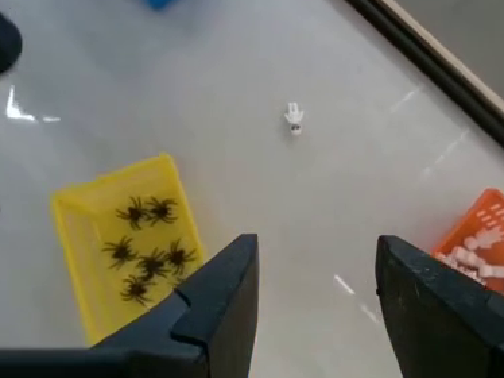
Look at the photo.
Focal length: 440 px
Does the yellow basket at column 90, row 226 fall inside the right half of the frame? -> no
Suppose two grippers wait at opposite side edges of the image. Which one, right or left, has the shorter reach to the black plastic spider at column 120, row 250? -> left
